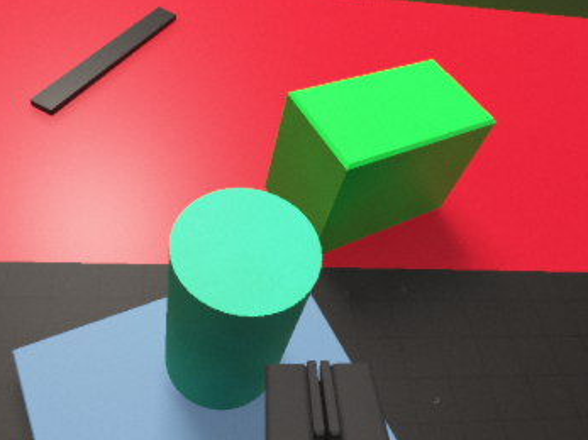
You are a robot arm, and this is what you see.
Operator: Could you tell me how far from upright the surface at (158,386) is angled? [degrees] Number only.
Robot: 90
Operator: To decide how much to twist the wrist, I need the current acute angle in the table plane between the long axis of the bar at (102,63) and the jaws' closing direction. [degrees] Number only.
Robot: 62
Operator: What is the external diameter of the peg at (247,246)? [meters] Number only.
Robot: 0.04
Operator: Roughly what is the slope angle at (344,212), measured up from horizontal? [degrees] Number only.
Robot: 90
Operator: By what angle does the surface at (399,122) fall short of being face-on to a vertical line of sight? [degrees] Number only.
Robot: 0
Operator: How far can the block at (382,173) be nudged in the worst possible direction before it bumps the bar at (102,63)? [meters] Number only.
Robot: 0.11
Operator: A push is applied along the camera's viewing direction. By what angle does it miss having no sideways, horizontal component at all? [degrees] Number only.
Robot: 39
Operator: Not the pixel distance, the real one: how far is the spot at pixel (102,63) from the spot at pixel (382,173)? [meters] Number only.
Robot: 0.17
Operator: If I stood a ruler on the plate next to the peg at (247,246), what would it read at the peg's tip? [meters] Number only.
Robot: 0.07
